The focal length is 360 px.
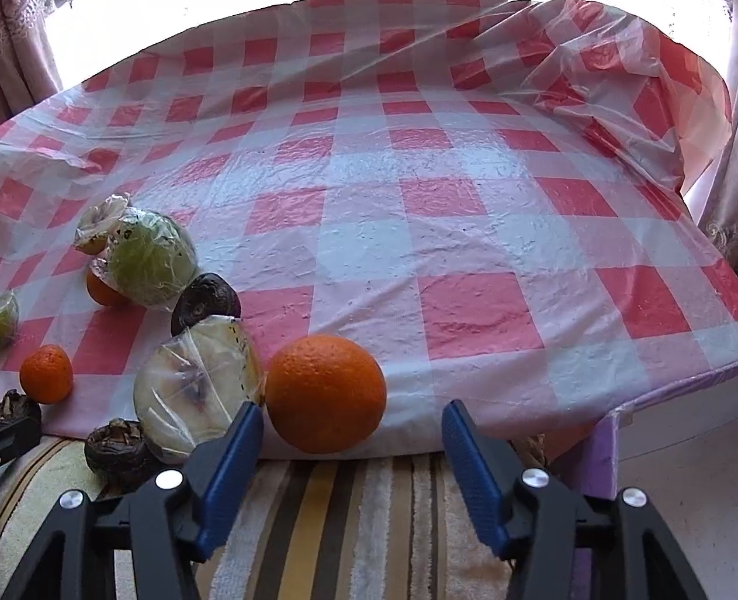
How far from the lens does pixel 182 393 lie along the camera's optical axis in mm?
125

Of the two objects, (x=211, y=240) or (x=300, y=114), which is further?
(x=300, y=114)

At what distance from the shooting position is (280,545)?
102 mm

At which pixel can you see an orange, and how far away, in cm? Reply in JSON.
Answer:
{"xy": [325, 394], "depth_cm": 11.7}

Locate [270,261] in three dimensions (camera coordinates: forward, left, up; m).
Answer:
(0.219, 0.061, 0.024)

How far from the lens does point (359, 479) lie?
5.26 inches

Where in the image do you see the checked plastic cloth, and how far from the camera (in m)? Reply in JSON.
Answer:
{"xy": [413, 197], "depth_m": 0.253}

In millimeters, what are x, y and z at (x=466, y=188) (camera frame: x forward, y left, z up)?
(258, -74, 85)

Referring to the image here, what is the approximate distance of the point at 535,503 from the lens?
63 mm

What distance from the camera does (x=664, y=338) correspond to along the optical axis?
0.500 ft

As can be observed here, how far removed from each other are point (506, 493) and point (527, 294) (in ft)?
0.446

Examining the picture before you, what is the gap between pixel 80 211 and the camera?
0.342m

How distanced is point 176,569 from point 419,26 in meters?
0.661

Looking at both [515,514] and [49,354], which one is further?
[49,354]

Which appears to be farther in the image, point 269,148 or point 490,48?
point 490,48

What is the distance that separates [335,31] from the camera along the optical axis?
47.8 cm

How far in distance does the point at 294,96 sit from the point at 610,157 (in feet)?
1.454

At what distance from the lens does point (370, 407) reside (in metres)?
0.123

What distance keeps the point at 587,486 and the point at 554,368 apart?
58 millimetres
